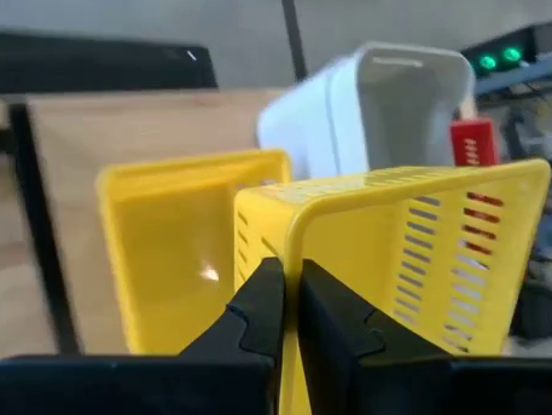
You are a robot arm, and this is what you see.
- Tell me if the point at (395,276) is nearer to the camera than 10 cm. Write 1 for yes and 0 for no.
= 0
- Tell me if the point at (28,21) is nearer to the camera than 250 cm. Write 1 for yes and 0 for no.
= 1
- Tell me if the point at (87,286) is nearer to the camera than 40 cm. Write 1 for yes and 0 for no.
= 1
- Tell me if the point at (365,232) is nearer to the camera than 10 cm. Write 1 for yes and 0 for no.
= 0
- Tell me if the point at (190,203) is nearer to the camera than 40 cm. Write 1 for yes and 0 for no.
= 1
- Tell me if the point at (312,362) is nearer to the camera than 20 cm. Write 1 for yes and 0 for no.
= 1
